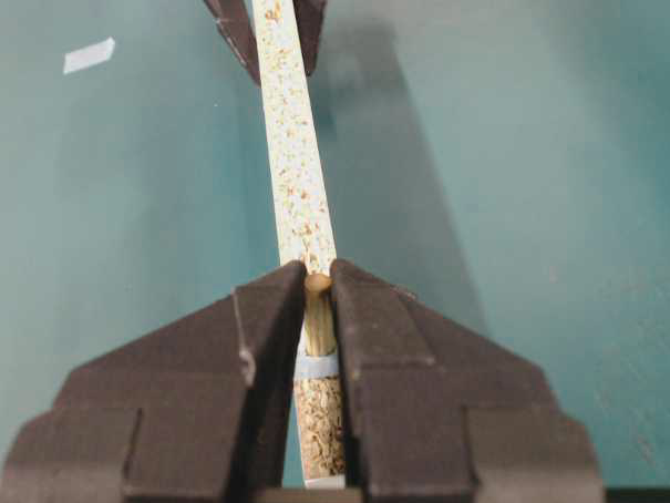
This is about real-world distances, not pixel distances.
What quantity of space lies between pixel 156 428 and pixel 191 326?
32 millimetres

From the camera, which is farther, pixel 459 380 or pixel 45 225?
pixel 45 225

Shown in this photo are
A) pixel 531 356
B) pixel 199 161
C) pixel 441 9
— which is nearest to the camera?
pixel 531 356

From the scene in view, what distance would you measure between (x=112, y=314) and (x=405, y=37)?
0.191 metres

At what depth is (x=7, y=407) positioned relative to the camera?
258 mm

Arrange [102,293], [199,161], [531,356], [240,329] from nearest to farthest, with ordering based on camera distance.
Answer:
[240,329] < [531,356] < [102,293] < [199,161]

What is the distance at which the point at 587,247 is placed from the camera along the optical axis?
0.259 m

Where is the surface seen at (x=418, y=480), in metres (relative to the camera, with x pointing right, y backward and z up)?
(0.009, -0.077, -0.025)

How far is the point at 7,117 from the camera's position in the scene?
365 mm

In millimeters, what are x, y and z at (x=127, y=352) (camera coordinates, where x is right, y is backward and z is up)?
(-28, -98, -14)

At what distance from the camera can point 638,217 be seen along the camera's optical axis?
263mm

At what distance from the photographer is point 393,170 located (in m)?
0.297

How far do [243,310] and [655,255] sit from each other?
185 mm

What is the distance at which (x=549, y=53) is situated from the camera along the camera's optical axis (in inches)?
12.81

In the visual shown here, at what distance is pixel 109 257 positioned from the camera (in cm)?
29.4

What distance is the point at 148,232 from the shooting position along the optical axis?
299 mm

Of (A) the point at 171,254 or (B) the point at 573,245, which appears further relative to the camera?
(A) the point at 171,254

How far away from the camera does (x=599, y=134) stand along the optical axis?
0.291 metres

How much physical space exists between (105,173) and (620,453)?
0.787 ft

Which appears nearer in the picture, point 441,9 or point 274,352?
point 274,352

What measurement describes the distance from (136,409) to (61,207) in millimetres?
258

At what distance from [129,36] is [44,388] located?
0.212m

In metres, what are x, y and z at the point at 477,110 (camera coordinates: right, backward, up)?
(0.062, -0.311, 0.061)
